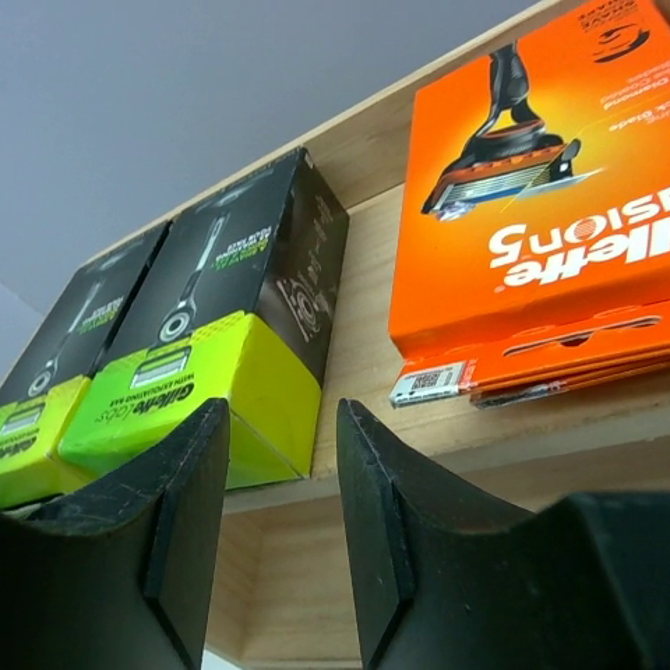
how far left or right do the fingers have to go to be in line with the orange box near 567,217
I need it in mm. No need to be exact. Reply in plain English.
86 millimeters to the right, more or less.

How far ahead of the fingertips, along the gripper's axis, is the orange box near 567,217 in mm? No need to be exact. Reply in plain English.
The orange box near 567,217: 46 millimeters.

